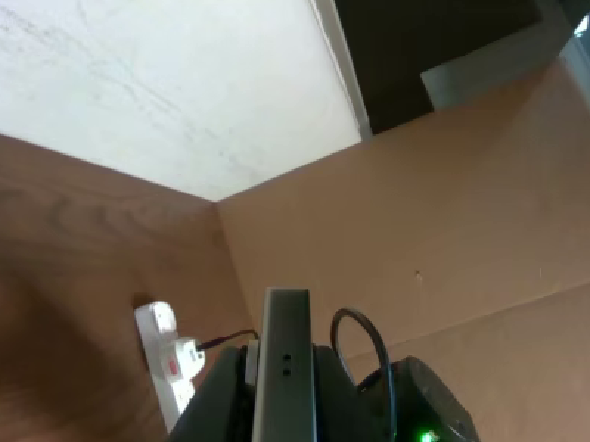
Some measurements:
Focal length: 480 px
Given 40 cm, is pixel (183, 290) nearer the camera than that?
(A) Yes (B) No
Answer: (B)
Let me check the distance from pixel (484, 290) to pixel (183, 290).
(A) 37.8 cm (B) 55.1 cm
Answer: (B)
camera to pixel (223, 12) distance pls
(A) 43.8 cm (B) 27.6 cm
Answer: (A)
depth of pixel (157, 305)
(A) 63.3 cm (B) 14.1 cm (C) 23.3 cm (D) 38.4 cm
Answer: (A)
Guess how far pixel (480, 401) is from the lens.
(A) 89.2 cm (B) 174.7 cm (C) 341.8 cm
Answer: (A)
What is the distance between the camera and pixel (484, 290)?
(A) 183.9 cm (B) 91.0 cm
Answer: (B)
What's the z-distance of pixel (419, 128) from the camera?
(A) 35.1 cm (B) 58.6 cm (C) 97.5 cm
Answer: (C)
